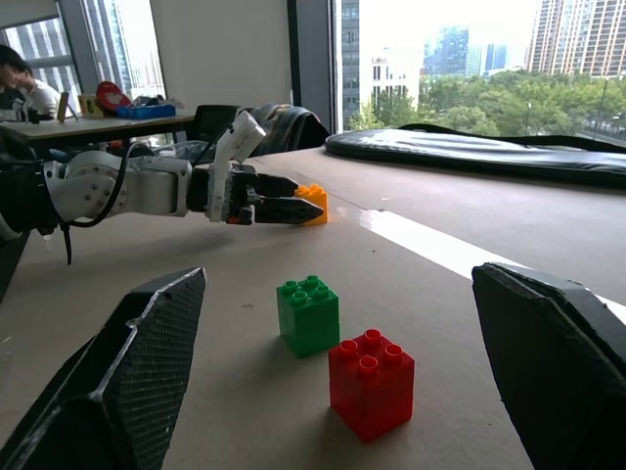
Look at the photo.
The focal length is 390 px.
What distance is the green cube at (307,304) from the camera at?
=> 237 millimetres
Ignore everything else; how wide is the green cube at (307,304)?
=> 39 millimetres
